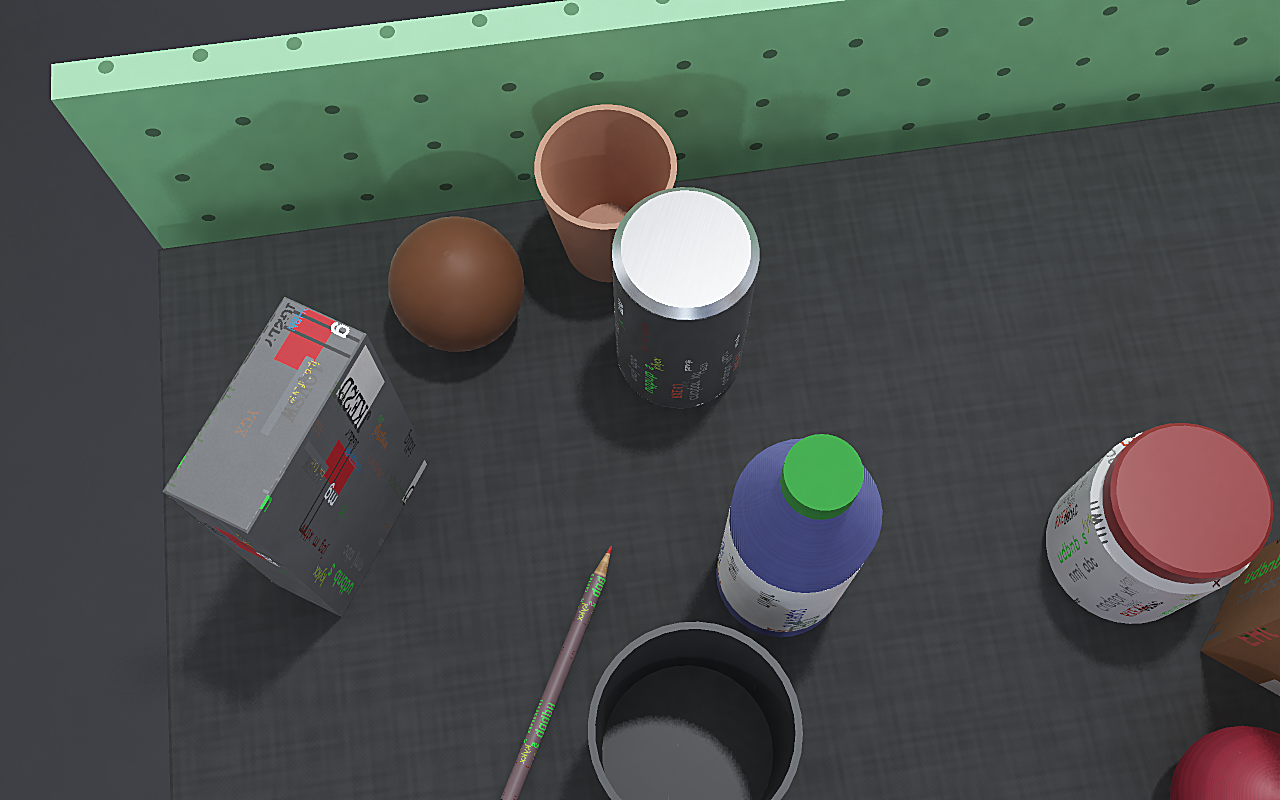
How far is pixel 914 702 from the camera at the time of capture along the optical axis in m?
0.634

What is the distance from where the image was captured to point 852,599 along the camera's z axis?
0.652 m

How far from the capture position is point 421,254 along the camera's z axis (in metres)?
0.644

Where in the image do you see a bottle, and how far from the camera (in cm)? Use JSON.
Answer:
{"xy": [796, 534], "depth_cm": 51.4}

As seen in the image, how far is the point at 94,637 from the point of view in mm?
1556

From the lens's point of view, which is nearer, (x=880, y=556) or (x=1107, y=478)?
(x=1107, y=478)

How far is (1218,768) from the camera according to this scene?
0.570 m

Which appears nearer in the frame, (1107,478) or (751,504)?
(751,504)

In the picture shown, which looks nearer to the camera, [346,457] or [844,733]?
[346,457]

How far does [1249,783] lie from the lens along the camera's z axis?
56.0 cm

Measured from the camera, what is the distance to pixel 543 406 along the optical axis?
68.7 cm

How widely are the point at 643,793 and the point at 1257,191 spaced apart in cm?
46.9

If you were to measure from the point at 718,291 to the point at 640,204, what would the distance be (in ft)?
0.182

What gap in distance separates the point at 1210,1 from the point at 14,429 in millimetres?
1467

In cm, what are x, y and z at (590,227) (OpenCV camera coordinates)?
(-2.4, -8.3, 63.3)

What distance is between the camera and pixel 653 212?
59.0cm

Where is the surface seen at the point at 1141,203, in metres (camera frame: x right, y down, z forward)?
(0.278, -0.109, 0.728)

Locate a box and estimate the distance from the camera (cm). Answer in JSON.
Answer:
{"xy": [304, 458], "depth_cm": 51.6}

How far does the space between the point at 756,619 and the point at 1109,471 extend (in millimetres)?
173
